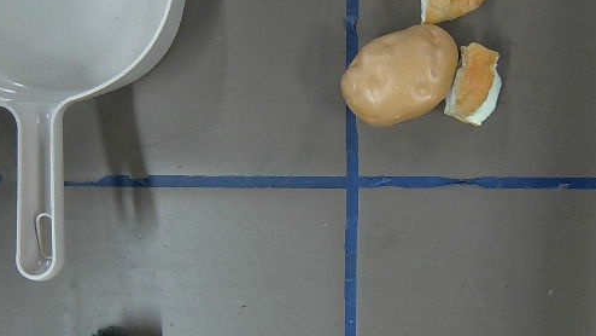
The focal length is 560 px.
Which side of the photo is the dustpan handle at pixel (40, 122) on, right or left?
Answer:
left
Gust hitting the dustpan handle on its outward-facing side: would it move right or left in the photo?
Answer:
right
